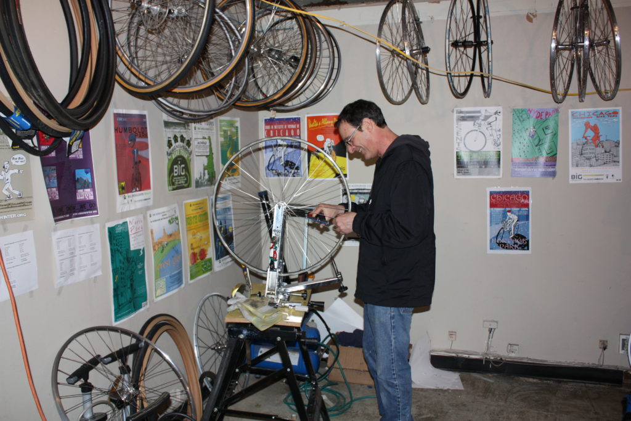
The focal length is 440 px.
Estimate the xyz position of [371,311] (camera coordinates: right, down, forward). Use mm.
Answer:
(264, 473, 2047)

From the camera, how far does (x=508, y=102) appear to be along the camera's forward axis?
9.37ft

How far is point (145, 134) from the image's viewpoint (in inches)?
80.6

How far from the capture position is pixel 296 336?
6.16ft

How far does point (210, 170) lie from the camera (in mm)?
2611

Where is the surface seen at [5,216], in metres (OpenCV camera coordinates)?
(-1.00, 0.02, 1.41)

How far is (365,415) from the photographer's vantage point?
2.54 m

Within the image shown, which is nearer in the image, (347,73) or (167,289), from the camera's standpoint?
(167,289)

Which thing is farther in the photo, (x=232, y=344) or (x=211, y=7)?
(x=232, y=344)

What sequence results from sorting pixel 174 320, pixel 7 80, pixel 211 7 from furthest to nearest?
pixel 174 320
pixel 211 7
pixel 7 80

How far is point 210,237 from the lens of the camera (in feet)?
8.63

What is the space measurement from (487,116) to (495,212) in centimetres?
63

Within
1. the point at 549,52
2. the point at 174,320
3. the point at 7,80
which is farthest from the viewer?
the point at 549,52

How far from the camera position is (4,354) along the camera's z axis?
1411mm

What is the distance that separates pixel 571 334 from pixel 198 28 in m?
2.93

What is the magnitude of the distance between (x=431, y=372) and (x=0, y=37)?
2885 millimetres

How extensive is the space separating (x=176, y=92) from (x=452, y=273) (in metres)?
2.14

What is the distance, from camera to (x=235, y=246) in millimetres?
2871

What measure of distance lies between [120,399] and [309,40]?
201cm

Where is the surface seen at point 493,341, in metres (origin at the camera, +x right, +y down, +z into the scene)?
(1.24, 0.90, 3.03)

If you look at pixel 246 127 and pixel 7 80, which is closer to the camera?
pixel 7 80

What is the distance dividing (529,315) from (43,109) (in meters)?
2.97

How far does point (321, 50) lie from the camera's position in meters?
2.84
